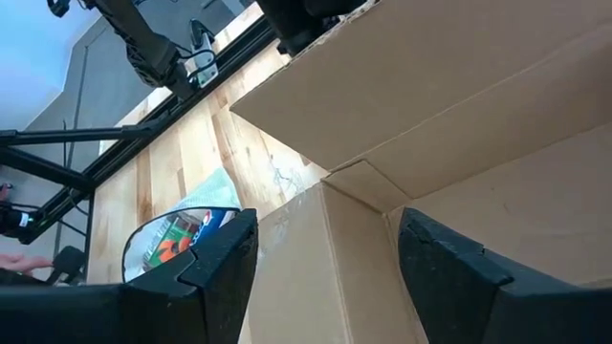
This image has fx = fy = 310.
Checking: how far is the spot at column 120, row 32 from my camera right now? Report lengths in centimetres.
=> 51 centimetres
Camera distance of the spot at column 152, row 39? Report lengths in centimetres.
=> 55 centimetres
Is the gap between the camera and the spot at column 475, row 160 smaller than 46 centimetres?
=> yes
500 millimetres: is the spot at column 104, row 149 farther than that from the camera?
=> yes
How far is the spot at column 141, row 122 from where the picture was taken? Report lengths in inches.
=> 30 inches
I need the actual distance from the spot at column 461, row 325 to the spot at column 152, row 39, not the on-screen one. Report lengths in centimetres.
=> 64 centimetres
